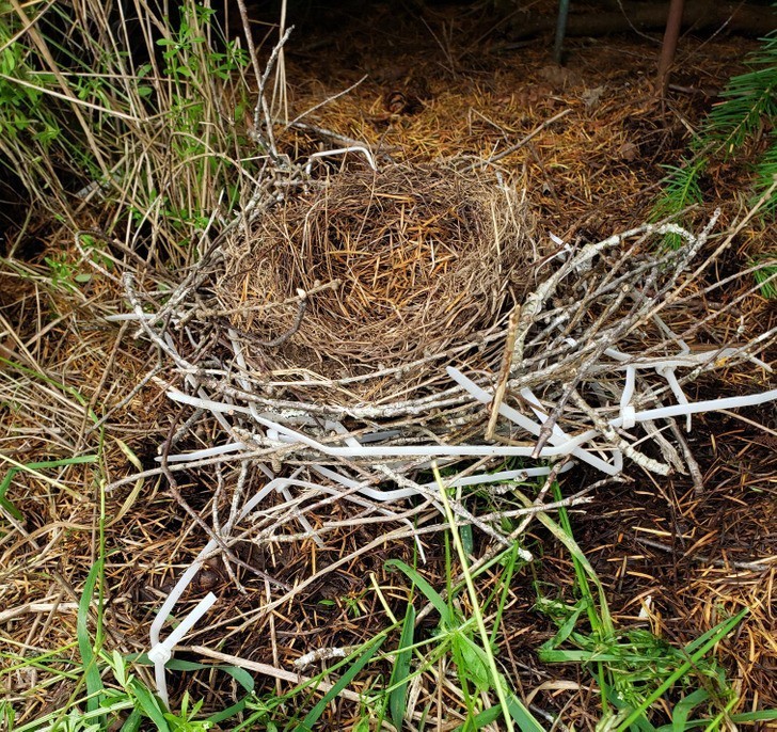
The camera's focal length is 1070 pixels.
- the green grass blade at [86, 640] distance to camera: 16.6 inches
- the nest cup at [377, 271] / the white cable tie at [342, 153] distance: 3.6 inches
- camera range to the nest cup at [377, 271]: 19.9 inches
